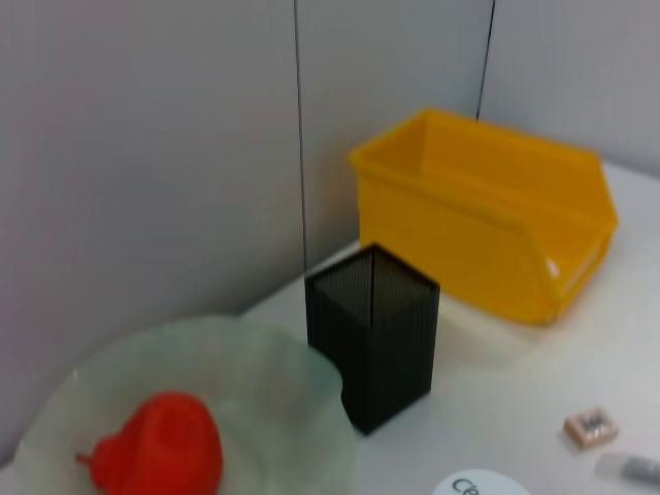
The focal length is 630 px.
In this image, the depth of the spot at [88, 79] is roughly 41.4 cm.
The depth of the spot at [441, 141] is 66.6 cm.
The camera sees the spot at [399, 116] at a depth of 73.6 cm.
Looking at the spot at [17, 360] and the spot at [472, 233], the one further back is the spot at [472, 233].
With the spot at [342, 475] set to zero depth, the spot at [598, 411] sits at 6.8 cm.
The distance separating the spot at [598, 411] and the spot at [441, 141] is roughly 31.5 cm.
